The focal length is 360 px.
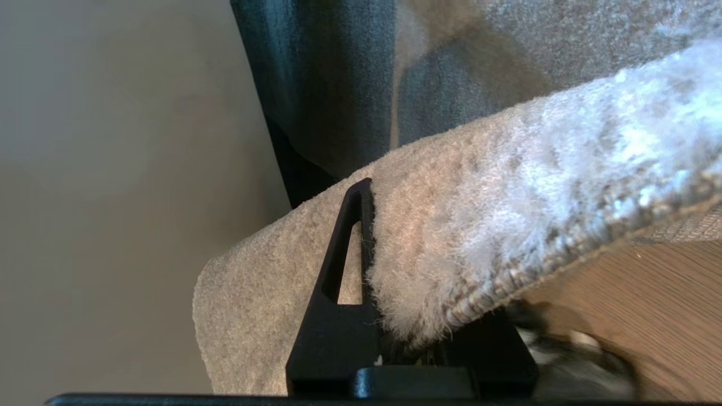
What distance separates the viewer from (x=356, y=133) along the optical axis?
1.432 ft

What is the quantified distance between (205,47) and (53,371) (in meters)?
0.218

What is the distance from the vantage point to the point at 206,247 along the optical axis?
270mm

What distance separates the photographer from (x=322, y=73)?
0.421 m

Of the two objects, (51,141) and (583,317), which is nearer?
(51,141)

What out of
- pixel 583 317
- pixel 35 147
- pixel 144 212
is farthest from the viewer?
pixel 583 317

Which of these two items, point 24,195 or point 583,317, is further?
point 583,317

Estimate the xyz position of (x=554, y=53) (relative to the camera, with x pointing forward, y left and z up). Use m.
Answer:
(0.219, -0.116, 0.092)

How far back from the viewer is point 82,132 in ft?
0.585

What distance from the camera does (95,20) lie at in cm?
16.3

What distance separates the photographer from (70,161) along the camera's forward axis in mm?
180

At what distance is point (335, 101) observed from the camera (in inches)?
17.00

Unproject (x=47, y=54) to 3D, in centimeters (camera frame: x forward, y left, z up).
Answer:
(15.6, 13.7, 6.5)

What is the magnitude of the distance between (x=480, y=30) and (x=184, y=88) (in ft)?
0.631

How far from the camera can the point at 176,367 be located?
0.965 ft

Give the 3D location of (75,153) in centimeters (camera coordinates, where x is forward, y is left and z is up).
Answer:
(18.0, 14.4, 2.6)

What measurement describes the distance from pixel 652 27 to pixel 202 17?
236 mm

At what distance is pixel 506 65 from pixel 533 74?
1.9cm

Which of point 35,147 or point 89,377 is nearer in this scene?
point 35,147

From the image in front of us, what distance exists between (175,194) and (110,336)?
0.107 metres

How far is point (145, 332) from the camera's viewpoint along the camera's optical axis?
260 mm

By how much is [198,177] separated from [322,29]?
0.733 feet

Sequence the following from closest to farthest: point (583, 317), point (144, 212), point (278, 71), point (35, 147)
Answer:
point (35, 147) → point (144, 212) → point (583, 317) → point (278, 71)
